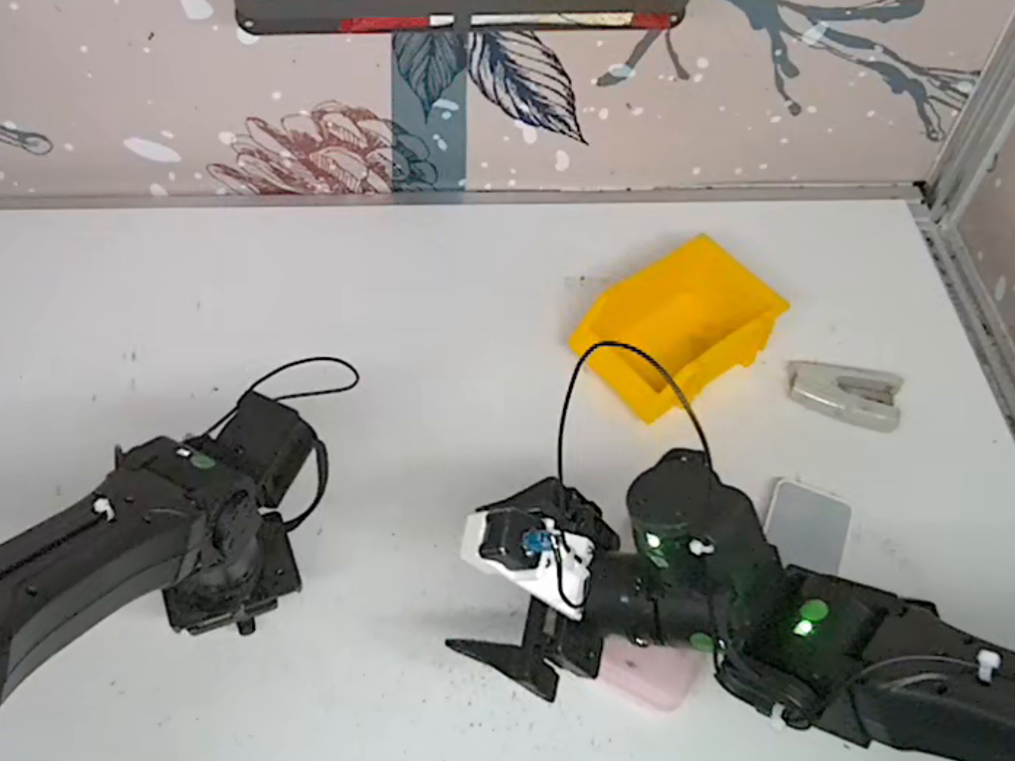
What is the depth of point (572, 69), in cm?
116.2
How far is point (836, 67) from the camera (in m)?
1.152
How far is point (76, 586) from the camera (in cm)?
52.9
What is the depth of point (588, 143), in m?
1.231
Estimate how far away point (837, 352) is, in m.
1.107
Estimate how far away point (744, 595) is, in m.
0.615
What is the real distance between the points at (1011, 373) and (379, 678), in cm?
75.8
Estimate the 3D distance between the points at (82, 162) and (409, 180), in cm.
38.4
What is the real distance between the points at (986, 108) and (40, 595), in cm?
110.2
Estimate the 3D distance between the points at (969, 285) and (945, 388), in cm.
19.6
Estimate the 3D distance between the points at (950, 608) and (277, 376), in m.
0.609
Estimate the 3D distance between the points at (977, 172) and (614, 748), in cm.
79.1
